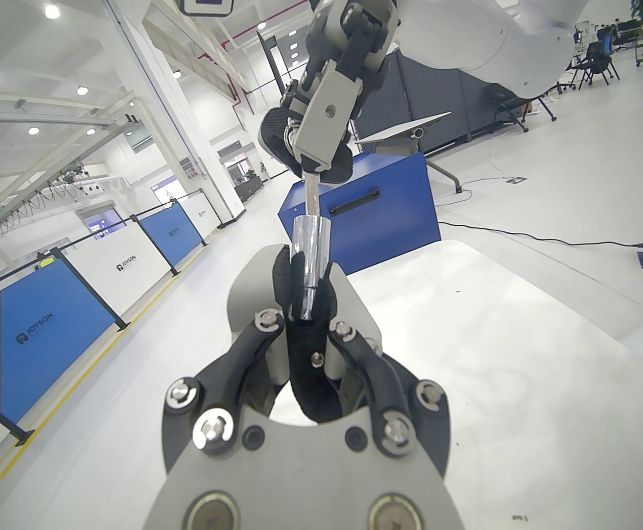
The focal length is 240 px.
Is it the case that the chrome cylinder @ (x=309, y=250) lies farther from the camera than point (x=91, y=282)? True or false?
False.
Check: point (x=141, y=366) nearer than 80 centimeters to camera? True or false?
False.
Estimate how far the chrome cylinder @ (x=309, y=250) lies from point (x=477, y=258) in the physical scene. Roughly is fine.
52 centimeters.
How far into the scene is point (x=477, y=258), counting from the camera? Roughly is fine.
49 centimeters.
